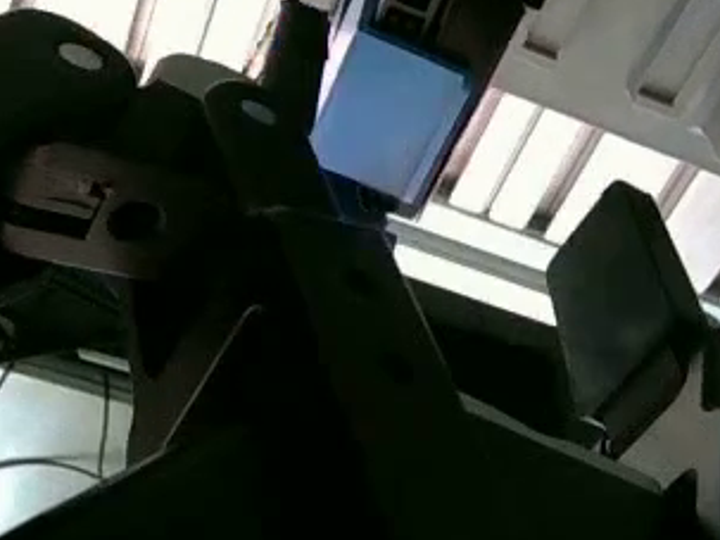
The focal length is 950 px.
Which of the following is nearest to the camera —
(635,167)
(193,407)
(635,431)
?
(193,407)

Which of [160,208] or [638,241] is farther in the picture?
[638,241]

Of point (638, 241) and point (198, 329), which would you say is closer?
point (198, 329)

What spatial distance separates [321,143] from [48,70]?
68 mm

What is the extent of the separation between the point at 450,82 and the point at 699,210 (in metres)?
0.224

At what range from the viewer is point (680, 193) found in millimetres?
344

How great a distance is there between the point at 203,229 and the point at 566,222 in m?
0.265

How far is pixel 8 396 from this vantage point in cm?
136.2

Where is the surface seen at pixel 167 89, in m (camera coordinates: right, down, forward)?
(-0.023, -0.022, 0.115)

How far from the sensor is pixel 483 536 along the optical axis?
0.235 ft

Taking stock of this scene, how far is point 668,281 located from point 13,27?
0.092m

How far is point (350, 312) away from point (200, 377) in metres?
0.022

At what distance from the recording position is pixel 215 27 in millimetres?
316

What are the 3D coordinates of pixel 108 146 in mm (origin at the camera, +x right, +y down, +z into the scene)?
(-28, -14, 104)

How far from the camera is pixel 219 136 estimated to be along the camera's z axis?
0.107 metres

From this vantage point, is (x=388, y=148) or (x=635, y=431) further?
(x=388, y=148)

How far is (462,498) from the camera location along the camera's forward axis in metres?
0.074

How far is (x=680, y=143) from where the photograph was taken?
0.324 meters

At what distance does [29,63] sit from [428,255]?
271mm

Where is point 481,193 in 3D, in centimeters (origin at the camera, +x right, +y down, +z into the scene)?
(4.5, -2.8, 34.9)

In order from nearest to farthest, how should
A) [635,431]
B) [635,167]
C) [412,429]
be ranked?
[412,429], [635,431], [635,167]

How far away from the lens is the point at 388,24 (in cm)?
15.3

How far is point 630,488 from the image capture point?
0.304 ft
